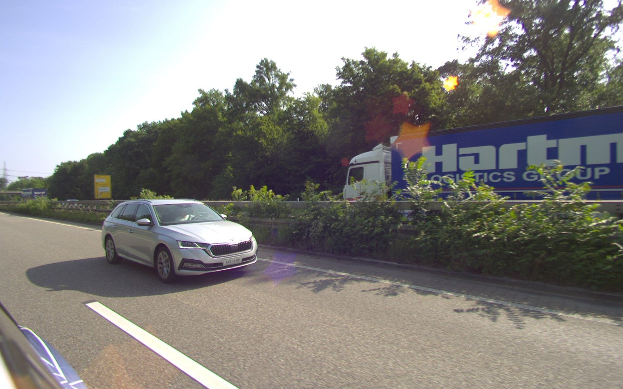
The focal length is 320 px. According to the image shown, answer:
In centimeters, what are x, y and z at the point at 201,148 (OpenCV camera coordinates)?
(-2187, -901, 6719)

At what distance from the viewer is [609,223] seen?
5.12 meters

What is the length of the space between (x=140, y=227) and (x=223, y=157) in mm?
56688

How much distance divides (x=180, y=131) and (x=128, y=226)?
69695 millimetres

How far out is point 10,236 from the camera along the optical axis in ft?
45.2

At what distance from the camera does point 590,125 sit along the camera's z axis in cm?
1018

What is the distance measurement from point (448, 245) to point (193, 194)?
2851 inches

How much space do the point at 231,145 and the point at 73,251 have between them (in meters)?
53.5

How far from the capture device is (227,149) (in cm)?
6256

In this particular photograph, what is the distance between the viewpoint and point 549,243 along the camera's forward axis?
17.0 feet

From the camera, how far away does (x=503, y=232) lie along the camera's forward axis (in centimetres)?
574

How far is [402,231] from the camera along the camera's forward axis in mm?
7244

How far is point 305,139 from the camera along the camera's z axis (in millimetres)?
47434

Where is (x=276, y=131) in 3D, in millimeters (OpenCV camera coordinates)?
(-4993, -10047, 54362)

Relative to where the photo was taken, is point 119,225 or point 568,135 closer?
point 119,225

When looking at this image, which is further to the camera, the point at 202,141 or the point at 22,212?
the point at 202,141

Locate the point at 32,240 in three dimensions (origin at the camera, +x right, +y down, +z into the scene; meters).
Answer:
(-10.40, 1.75, 12.29)

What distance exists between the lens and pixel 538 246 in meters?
5.20

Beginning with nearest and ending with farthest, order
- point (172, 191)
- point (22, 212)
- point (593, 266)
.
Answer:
point (593, 266) → point (22, 212) → point (172, 191)

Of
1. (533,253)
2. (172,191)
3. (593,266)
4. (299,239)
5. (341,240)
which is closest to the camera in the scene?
(593,266)

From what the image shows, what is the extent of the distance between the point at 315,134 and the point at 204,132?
965 inches

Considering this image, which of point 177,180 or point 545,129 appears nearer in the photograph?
point 545,129

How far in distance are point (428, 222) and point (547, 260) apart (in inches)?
90.7
